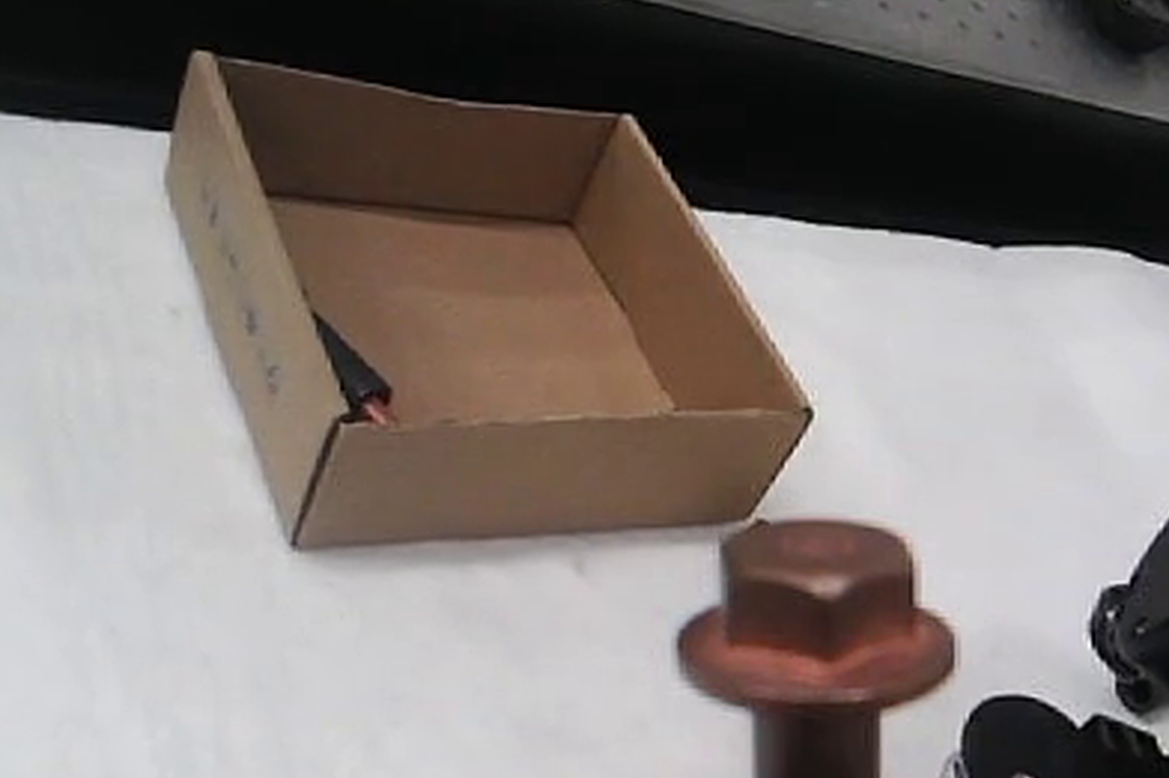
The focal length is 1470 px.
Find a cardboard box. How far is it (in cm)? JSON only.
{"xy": [517, 266], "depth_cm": 51.2}
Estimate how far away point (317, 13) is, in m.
0.52
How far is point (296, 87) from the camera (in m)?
0.45
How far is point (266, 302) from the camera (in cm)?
39.1
